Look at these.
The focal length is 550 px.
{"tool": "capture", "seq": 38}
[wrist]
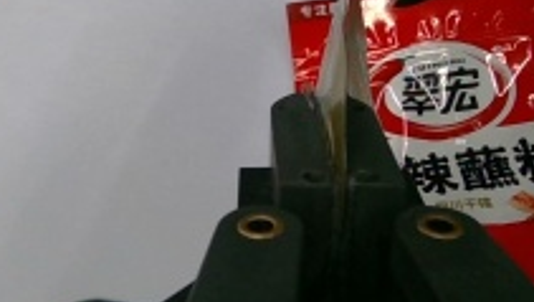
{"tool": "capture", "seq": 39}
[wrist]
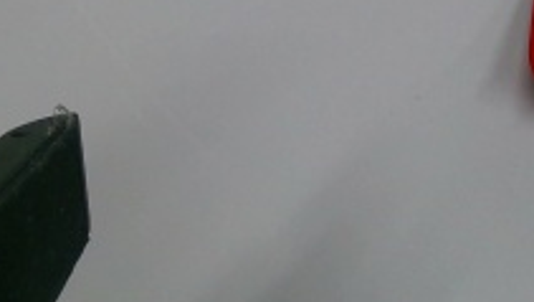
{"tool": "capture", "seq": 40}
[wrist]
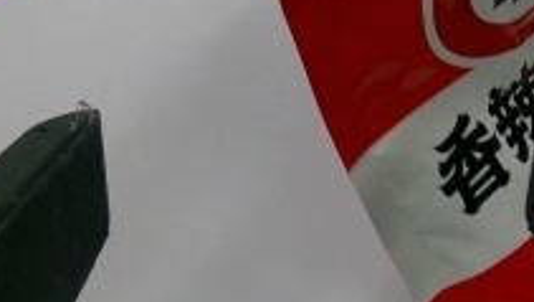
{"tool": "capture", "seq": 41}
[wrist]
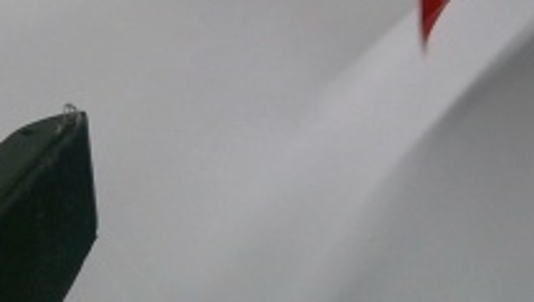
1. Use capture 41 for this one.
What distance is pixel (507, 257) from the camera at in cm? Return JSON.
{"result_cm": 21.1}
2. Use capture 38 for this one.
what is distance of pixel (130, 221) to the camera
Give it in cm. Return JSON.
{"result_cm": 30.1}
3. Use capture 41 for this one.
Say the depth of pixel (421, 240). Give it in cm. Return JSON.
{"result_cm": 21.6}
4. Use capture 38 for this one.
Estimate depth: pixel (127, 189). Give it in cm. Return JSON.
{"result_cm": 31.1}
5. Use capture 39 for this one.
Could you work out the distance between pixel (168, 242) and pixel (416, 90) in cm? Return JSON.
{"result_cm": 10.6}
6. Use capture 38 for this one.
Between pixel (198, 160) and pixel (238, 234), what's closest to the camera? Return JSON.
{"result": "pixel (238, 234)"}
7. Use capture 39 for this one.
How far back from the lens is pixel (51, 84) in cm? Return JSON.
{"result_cm": 21.7}
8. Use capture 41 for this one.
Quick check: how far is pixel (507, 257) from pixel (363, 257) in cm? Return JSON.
{"result_cm": 5.4}
